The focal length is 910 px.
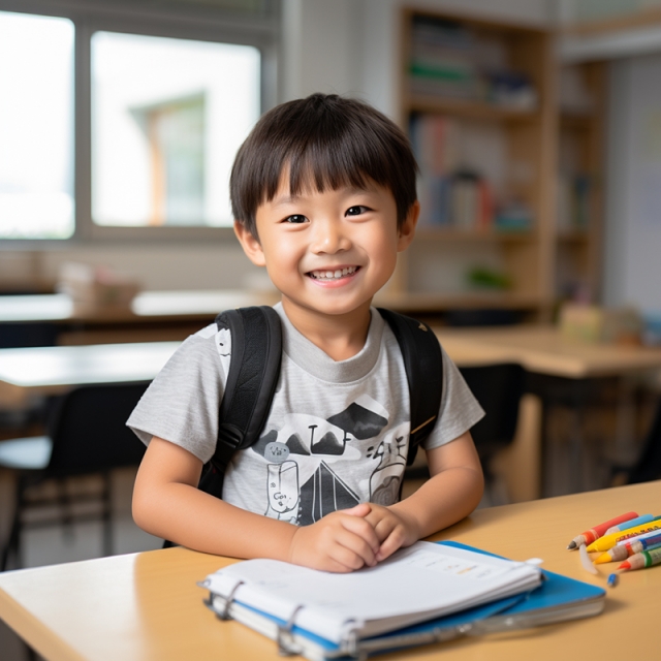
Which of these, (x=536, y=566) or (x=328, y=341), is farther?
(x=328, y=341)

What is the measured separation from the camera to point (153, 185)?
16.3 feet

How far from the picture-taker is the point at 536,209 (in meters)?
5.68

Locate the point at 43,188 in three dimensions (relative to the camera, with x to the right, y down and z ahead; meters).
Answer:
(-1.46, -0.72, 4.64)

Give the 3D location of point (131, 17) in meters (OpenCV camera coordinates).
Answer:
(-1.04, -1.63, 4.76)

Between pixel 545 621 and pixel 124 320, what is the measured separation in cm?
328

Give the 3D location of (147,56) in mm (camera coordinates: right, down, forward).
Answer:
(-983, -1470, 4902)

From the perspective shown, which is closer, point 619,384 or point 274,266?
point 274,266

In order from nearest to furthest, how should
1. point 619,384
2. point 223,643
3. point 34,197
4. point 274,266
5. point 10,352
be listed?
point 223,643
point 274,266
point 10,352
point 34,197
point 619,384

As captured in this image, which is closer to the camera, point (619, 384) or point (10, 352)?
point (10, 352)

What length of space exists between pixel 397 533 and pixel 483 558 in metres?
0.09

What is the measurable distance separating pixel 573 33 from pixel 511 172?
91 centimetres

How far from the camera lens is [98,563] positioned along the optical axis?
856 mm

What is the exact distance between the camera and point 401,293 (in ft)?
17.1

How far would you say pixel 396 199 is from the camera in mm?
1105

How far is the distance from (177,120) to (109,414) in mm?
3260

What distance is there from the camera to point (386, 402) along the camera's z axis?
110 cm

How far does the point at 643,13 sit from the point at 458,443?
14.6 ft

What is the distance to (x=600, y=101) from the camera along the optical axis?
19.7ft

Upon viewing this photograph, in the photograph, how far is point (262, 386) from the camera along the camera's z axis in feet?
3.40

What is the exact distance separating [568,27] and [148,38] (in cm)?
247

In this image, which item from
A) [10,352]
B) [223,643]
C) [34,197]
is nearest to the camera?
[223,643]

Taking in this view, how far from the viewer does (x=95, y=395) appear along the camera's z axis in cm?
202
